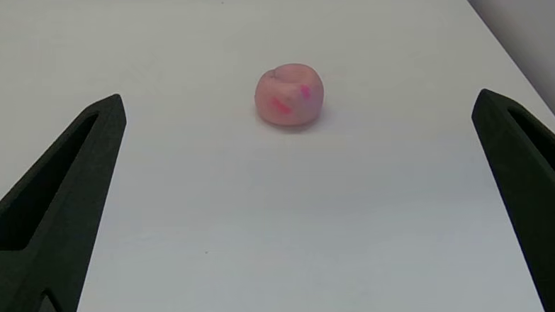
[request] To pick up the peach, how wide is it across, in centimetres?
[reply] 6.1 cm
